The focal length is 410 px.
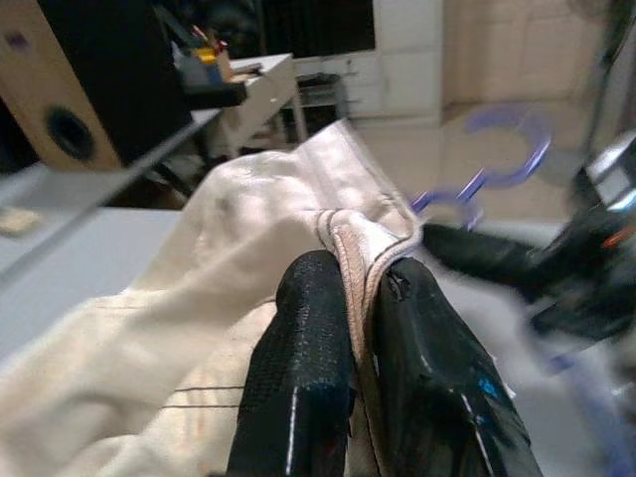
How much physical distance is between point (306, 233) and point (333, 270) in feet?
0.114

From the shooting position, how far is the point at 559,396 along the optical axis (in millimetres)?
294

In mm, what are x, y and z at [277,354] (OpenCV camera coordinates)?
(-7, 18, 62)

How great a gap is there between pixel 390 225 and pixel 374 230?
22 mm

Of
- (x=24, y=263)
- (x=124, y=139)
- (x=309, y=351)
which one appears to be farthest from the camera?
(x=124, y=139)

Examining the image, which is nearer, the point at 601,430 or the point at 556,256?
the point at 556,256

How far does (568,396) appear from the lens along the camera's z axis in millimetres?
293

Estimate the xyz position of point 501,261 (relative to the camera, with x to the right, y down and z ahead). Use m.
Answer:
(0.097, 0.012, 0.219)

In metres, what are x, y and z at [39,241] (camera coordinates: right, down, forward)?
(-0.455, 0.005, 0.639)

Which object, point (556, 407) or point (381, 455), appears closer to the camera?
point (381, 455)

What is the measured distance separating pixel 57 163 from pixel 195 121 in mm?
313

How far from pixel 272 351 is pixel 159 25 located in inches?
38.80

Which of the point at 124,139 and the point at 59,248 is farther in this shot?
the point at 124,139

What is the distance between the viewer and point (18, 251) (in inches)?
24.53

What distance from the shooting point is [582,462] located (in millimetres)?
257

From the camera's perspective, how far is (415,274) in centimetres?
7.6

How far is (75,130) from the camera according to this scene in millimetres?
776

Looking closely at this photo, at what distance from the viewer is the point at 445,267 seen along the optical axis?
0.775ft

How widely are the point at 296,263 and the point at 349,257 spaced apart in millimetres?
11

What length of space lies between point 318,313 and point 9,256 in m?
0.732

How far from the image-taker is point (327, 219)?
0.104 m

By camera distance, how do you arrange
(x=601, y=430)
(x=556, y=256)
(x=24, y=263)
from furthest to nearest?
(x=24, y=263), (x=601, y=430), (x=556, y=256)

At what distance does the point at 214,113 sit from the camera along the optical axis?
3.336 ft
